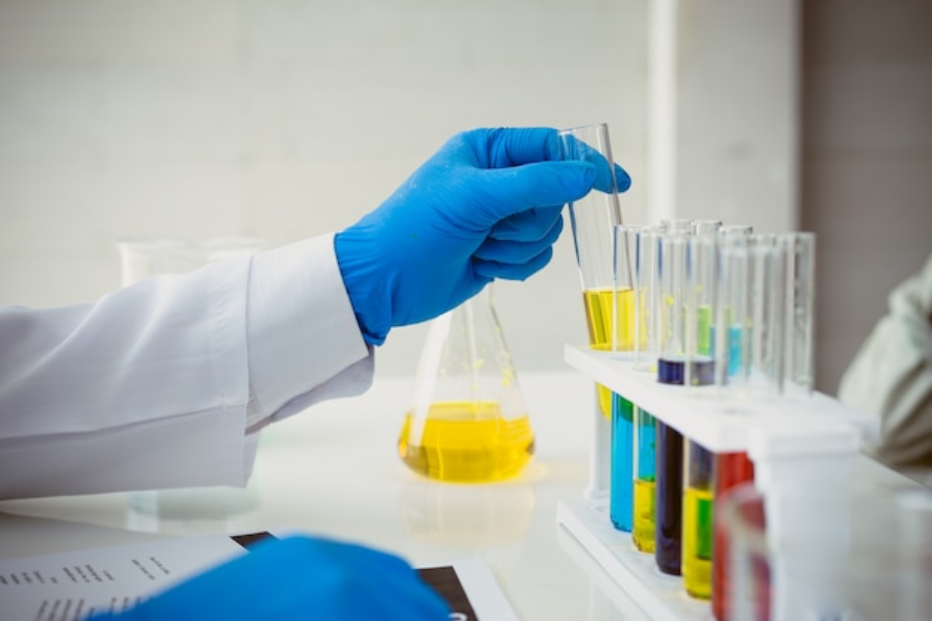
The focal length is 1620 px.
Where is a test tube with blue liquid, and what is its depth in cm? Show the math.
Location: (627, 353)
Edge pixels: (621, 529), (624, 225)
Size in pixels = √((624 - 621)² + (529 - 225)²) = 304 px
Physical size ≈ 13.5 cm
Depth = focal length × physical size / size in pixels = 1620 × 13.5 / 304 = 71.9 cm
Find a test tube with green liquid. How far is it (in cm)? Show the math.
Location: (694, 450)
Edge pixels: (697, 596), (703, 221)
Size in pixels = √((703 - 697)² + (596 - 221)²) = 375 px
Physical size ≈ 14.7 cm
Depth = focal length × physical size / size in pixels = 1620 × 14.7 / 375 = 63.5 cm
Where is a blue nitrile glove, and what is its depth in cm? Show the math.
Location: (462, 227)
Edge pixels: (352, 298), (605, 164)
Size in pixels = √((605 - 352)² + (298 - 164)²) = 286 px
Physical size ≈ 15.0 cm
Depth = focal length × physical size / size in pixels = 1620 × 15.0 / 286 = 85.0 cm
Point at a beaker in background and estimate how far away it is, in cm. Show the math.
Location: (185, 499)
Edge pixels: (173, 240), (197, 529)
Size in pixels = √((197 - 173)² + (529 - 240)²) = 290 px
Physical size ≈ 14.9 cm
Depth = focal length × physical size / size in pixels = 1620 × 14.9 / 290 = 83.2 cm
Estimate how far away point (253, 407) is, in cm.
84.6
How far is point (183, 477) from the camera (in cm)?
82.2
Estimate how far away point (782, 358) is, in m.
0.618
